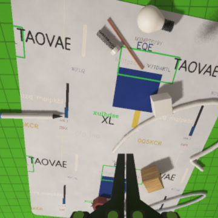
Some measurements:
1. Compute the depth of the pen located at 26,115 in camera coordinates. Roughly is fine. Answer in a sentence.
The pen located at 26,115 sits 9 inches from the camera.
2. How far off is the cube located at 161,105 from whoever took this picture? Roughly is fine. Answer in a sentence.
In this image, the depth of the cube located at 161,105 is roughly 8 inches.
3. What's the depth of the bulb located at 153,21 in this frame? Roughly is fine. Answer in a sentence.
In camera coordinates, the bulb located at 153,21 has a depth of 6 inches.
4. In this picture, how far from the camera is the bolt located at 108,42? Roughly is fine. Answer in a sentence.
In camera coordinates, the bolt located at 108,42 has a depth of 7 inches.
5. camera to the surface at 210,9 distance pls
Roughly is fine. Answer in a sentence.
The depth of the surface at 210,9 is 7 inches.
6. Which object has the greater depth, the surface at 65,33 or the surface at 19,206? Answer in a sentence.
Between the surface at 65,33 and the surface at 19,206, the greater distance from the camera belongs to the surface at 19,206.
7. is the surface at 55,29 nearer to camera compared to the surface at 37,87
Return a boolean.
true
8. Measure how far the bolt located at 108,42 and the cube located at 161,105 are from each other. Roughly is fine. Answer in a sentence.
Going straight from the bolt located at 108,42 to the cube located at 161,105 covers 4 inches.
